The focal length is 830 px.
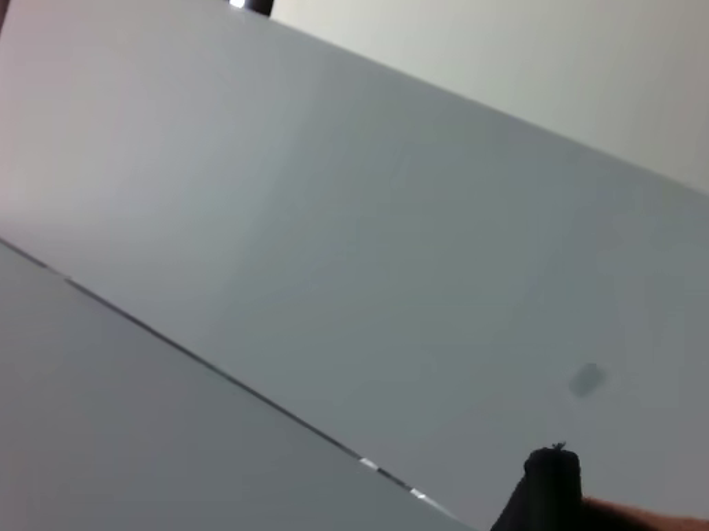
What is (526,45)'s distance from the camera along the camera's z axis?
4.158ft

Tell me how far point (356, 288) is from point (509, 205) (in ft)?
0.544

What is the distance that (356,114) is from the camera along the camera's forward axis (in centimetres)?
77.6

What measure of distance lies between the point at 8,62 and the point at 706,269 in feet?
2.416

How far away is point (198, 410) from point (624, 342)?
394 mm

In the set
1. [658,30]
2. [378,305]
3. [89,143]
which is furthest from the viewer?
[658,30]

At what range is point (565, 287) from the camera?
0.732m

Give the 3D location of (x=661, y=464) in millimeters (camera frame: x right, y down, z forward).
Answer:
(259, 168, 727)

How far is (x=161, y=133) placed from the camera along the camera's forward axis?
33.74 inches

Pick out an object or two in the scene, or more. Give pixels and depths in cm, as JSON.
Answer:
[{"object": "pale wall panel", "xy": [370, 244], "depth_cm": 79.1}]

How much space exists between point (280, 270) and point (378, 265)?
0.341 feet

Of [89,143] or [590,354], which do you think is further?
[89,143]

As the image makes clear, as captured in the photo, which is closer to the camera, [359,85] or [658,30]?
[359,85]

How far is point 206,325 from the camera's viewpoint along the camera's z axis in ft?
2.868

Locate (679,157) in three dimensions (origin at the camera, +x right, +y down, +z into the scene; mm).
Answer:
(459, -154, 1218)

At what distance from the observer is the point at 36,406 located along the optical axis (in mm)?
730

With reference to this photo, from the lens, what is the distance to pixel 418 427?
80.0cm

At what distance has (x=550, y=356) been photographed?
746 mm
